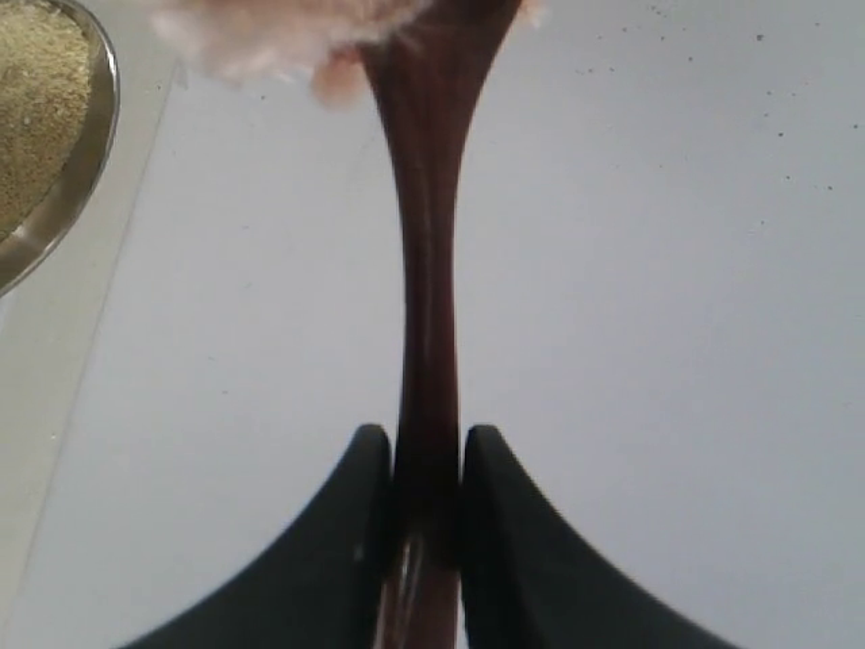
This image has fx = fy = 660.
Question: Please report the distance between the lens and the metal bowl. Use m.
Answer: ~0.314 m

